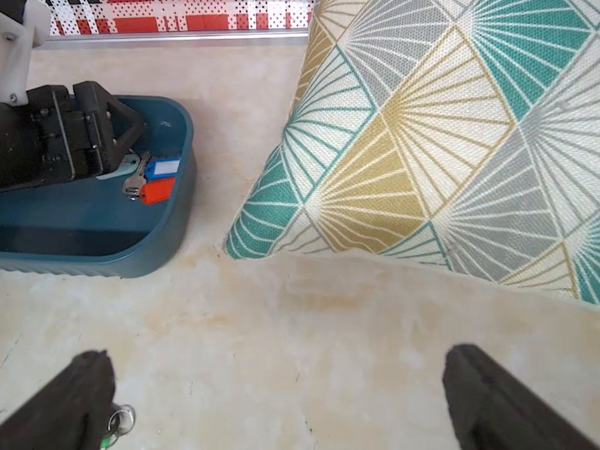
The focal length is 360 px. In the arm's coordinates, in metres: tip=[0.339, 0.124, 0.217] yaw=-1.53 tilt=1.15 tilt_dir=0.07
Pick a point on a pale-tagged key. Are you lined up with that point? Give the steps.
Pale-tagged key: pixel (134, 183)
Spot straight below the gripper: (296, 445)
Gap right in the picture ≈ -0.165 m
Gap up in the picture ≈ 0.211 m
Picture right, in the arm's axes = (cos(yaw), sin(yaw)) = (cos(-1.53), sin(-1.53)) = (0.041, -0.999)
Picture up, in the arm's axes = (-sin(yaw), cos(yaw)) = (0.999, 0.041)
Move = gap right × picture right + gap up × picture up = -0.165 × (0.041, -0.999) + 0.211 × (0.999, 0.041) = (0.204, 0.173) m
Goal = tip + move = (0.339, 0.124) + (0.204, 0.173) = (0.543, 0.297) m
Length of the move = √(0.204² + 0.173²) = 0.267 m
Lined up (within 0.02 m)? 0.267 ≥ 0.02, so no
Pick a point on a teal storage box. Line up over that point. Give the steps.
Teal storage box: pixel (74, 227)
Spot straight below the gripper: (296, 445)
Gap right in the picture ≈ -0.217 m
Gap up in the picture ≈ 0.165 m
Picture right, in the arm's axes = (cos(yaw), sin(yaw)) = (cos(-1.53), sin(-1.53)) = (0.041, -0.999)
Picture up, in the arm's axes = (-sin(yaw), cos(yaw)) = (0.999, 0.041)
Move = gap right × picture right + gap up × picture up = -0.217 × (0.041, -0.999) + 0.165 × (0.999, 0.041) = (0.156, 0.224) m
Goal = tip + move = (0.339, 0.124) + (0.156, 0.224) = (0.495, 0.348) m
Length of the move = √(0.156² + 0.224²) = 0.273 m
Already lined up (within 0.02 m)? 0.273 ≥ 0.02, so no
